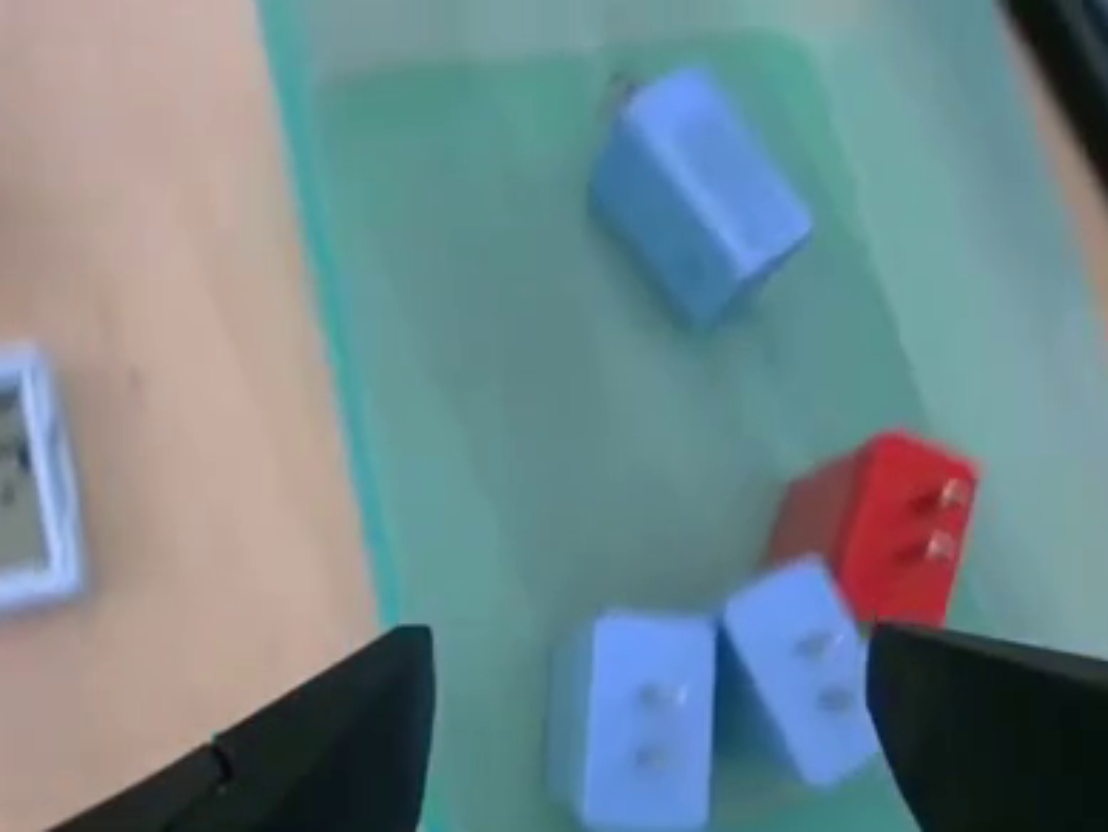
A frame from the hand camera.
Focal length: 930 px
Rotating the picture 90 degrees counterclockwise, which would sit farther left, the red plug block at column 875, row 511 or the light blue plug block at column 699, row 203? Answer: the light blue plug block
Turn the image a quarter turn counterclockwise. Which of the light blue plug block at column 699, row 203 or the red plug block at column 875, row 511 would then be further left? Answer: the light blue plug block
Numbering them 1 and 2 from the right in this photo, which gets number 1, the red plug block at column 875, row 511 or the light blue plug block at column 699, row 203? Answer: the red plug block
